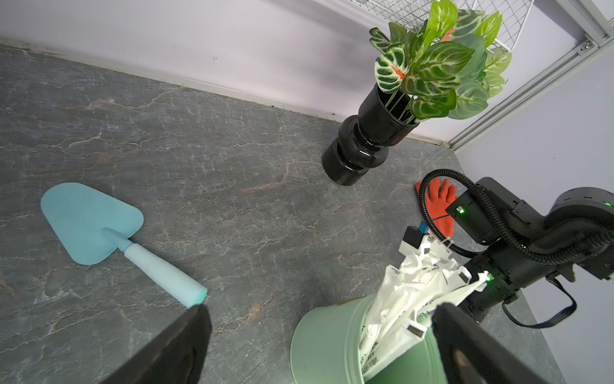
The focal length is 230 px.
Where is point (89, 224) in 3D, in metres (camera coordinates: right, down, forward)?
(-0.249, 0.035, 0.281)

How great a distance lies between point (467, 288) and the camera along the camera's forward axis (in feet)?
0.603

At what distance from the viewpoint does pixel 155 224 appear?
31.5cm

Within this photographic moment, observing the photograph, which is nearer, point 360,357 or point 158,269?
point 360,357

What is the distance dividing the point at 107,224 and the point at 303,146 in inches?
12.79

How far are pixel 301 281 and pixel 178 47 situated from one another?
41.9cm

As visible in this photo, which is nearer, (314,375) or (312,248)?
(314,375)

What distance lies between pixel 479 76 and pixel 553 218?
0.631 ft

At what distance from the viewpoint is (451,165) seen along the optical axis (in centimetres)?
71.3

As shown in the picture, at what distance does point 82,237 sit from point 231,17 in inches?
13.90

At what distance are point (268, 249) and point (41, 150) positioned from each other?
0.997ft

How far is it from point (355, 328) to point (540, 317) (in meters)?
0.670

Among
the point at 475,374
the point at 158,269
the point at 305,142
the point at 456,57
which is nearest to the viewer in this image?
the point at 475,374

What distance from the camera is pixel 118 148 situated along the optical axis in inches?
13.24

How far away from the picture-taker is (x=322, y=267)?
0.384 meters

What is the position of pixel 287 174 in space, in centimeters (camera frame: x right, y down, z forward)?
(-3.5, -3.2, 43.6)

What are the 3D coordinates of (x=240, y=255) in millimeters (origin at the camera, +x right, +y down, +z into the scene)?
(-94, 84, 341)

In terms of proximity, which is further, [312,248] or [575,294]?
[575,294]

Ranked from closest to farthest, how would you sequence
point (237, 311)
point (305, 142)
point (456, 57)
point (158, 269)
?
point (456, 57)
point (158, 269)
point (237, 311)
point (305, 142)

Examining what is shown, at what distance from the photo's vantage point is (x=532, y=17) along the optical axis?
0.447 metres

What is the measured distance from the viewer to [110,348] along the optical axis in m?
0.252

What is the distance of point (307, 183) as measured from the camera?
0.446 metres

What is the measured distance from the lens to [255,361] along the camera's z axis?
29.5 centimetres
